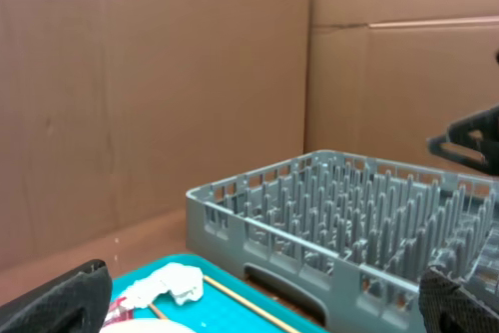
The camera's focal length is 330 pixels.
**What is the depth gap between the gripper fingertips and the teal tray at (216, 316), along the approach direction only? Answer in a sentence.**
The teal tray is 8.8 in ahead.

**The teal tray is on the left or the right of the end effector? Tell me briefly.**
Confirmed: left.

**How big a vertical shift, in the gripper's own frame, aims the gripper at the teal tray? Tell me briefly.**
11.8 in down.

